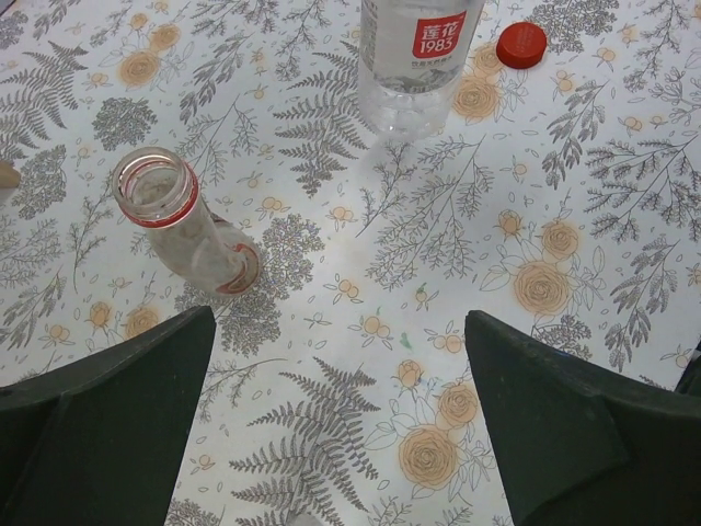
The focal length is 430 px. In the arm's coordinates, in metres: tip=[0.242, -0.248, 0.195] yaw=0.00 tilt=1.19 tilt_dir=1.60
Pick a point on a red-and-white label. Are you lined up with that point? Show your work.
Red-and-white label: at (436, 37)
Where the gripper would land if lowered straight down: (359, 364)
Gap right in the picture: about 0.050 m
Gap up in the picture: about 0.167 m
Picture right, in the arm's axes = (cos(yaw), sin(yaw)) = (cos(0.00), sin(0.00)) = (1.000, 0.000)
Picture up, in the arm's axes = (-sin(yaw), cos(yaw)) = (0.000, 1.000)
Move = gap right * picture right + gap up * picture up = 0.050 * (1.000, 0.000) + 0.167 * (0.000, 1.000) = (0.050, 0.167) m
Target = tip + move = (0.242, -0.248) + (0.050, 0.167) = (0.292, -0.081) m
Distance to move = sqrt(0.050^2 + 0.167^2) = 0.174 m
Lined up (within 0.02 m)? 0.174 >= 0.02, so no
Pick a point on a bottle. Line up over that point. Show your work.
Bottle: at (195, 243)
Where the gripper would land if lowered straight down: (359, 364)
Gap right in the picture: about -0.088 m
Gap up in the picture: about 0.058 m
Picture right, in the arm's axes = (cos(yaw), sin(yaw)) = (cos(0.00), sin(0.00)) = (1.000, 0.000)
Picture up, in the arm's axes = (-sin(yaw), cos(yaw)) = (0.000, 1.000)
Move = gap right * picture right + gap up * picture up = -0.088 * (1.000, 0.000) + 0.058 * (0.000, 1.000) = (-0.088, 0.058) m
Target = tip + move = (0.242, -0.248) + (-0.088, 0.058) = (0.154, -0.190) m
Distance to move = sqrt((-0.088)^2 + 0.058^2) = 0.105 m
Lined up before moving (within 0.02 m)? 0.105 >= 0.02, so no
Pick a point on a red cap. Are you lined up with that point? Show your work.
Red cap: at (521, 44)
Where the gripper would land if lowered straight down: (359, 364)
Gap right in the picture: about 0.141 m
Gap up in the picture: about 0.263 m
Picture right, in the arm's axes = (cos(yaw), sin(yaw)) = (cos(0.00), sin(0.00)) = (1.000, 0.000)
Picture up, in the arm's axes = (-sin(yaw), cos(yaw)) = (0.000, 1.000)
Move = gap right * picture right + gap up * picture up = 0.141 * (1.000, 0.000) + 0.263 * (0.000, 1.000) = (0.141, 0.263) m
Target = tip + move = (0.242, -0.248) + (0.141, 0.263) = (0.383, 0.015) m
Distance to move = sqrt(0.141^2 + 0.263^2) = 0.298 m
Lined up (within 0.02 m)? 0.298 >= 0.02, so no
